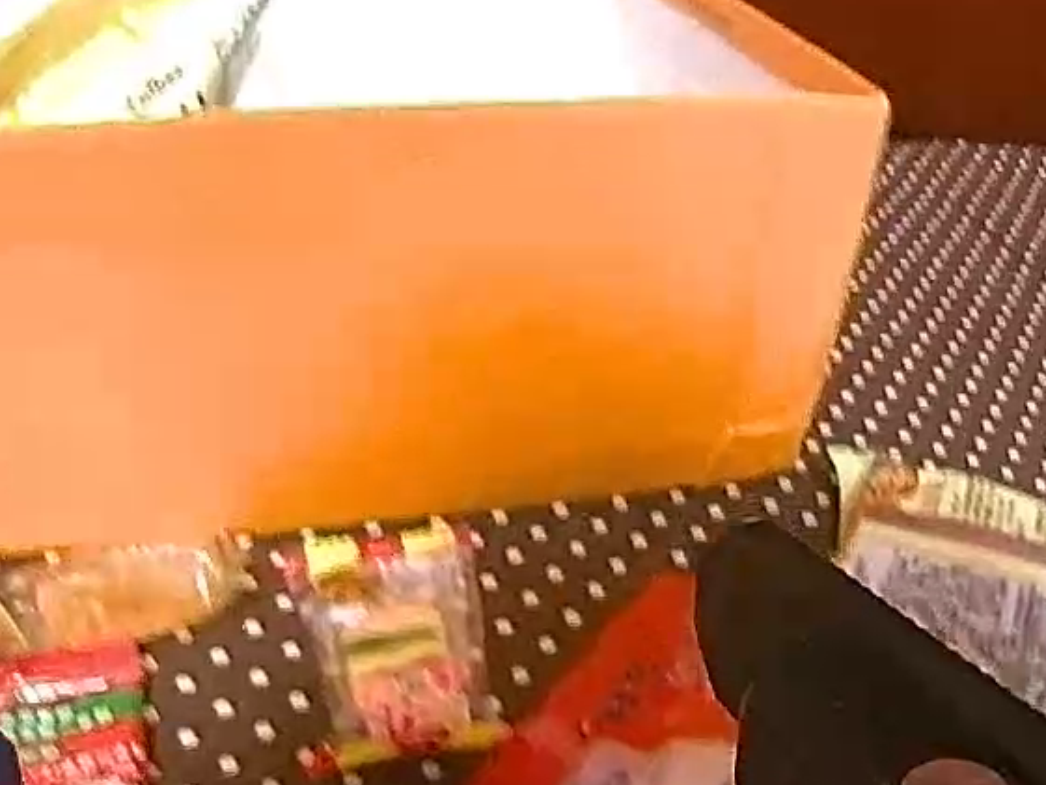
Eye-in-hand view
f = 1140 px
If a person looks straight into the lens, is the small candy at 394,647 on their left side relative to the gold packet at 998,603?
No
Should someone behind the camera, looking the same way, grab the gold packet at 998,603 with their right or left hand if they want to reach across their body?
Left
